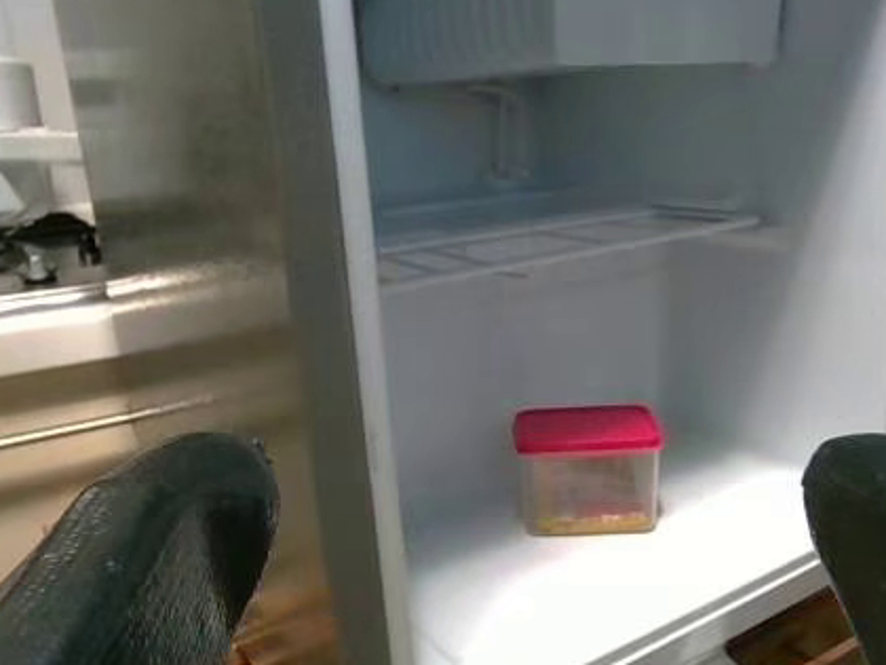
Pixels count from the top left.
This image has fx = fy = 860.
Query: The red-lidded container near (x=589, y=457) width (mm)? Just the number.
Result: 84
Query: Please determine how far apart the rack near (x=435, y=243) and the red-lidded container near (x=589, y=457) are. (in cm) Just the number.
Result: 16.7
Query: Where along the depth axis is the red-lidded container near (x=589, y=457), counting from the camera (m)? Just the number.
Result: 0.528
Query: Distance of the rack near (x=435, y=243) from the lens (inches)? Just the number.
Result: 21.6
